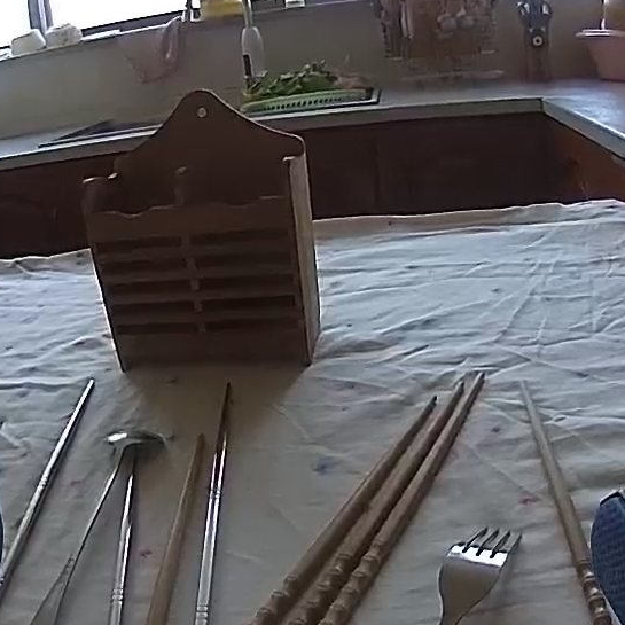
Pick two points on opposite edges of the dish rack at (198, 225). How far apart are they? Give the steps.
True size ≈ 19.2 cm
Edge pixels: (188, 94), (208, 360)
Size in pixels = √((208 − 188)² + (360 − 94)²) = 267 px
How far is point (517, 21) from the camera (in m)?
1.667
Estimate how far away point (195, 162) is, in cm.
50.4
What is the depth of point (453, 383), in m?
0.425
